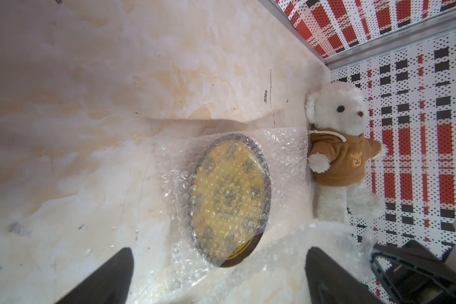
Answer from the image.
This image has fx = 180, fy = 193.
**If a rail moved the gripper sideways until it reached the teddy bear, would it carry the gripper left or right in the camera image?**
Right.

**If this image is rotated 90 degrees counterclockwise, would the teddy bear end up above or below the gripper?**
Above.

